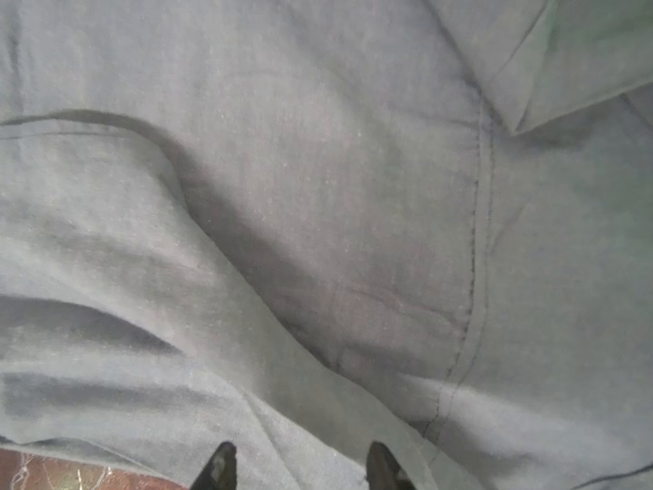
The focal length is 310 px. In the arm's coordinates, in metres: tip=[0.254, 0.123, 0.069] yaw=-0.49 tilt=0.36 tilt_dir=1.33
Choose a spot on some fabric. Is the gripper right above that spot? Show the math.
Fabric: at (222, 220)
Where the gripper would land: (300, 410)
Gap right in the picture ~ -0.037 m
Gap up in the picture ~ 0.070 m
Picture right, in the arm's axes = (cos(yaw), sin(yaw)) = (cos(-0.49), sin(-0.49)) = (0.882, -0.471)
Picture up, in the arm's axes = (-sin(yaw), cos(yaw)) = (0.471, 0.882)
Move = gap right * picture right + gap up * picture up = -0.037 * (0.882, -0.471) + 0.070 * (0.471, 0.882) = (0.000, 0.079) m
New position = tip + move = (0.254, 0.123) + (0.000, 0.079) = (0.254, 0.202) m
Length of the move = sqrt(0.000**2 + 0.079**2) = 0.079 m
Lined up (within 0.02 m)? 0.079 >= 0.02, so no
